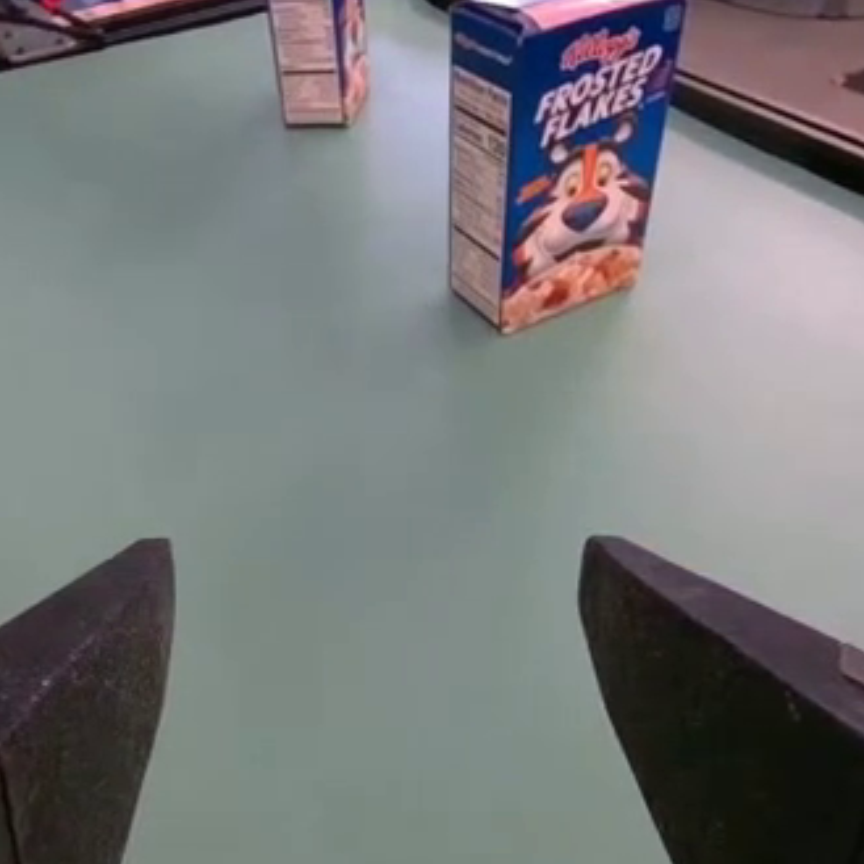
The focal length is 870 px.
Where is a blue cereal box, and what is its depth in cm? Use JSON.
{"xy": [565, 48], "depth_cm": 29.9}
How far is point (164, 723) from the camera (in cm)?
25.1
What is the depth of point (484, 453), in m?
0.318
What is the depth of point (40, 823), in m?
0.065
